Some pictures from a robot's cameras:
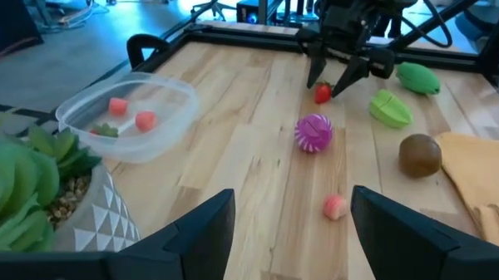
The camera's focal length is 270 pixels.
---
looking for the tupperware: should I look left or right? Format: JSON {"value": "left"}
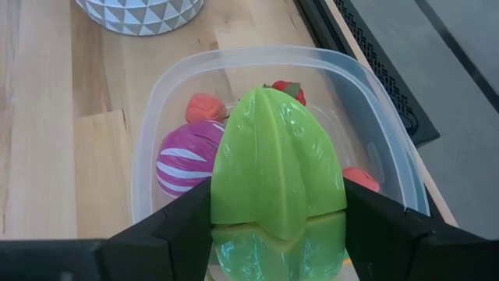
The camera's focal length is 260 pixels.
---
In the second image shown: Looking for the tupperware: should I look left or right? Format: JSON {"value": "right"}
